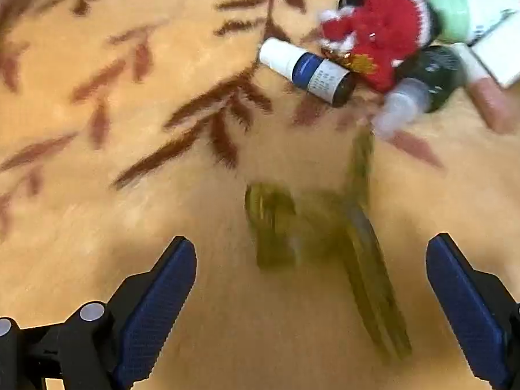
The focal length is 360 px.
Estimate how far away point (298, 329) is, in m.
0.114
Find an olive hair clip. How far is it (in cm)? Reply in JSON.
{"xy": [328, 238], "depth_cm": 13.9}
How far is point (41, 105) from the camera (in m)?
0.206
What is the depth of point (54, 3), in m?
0.290
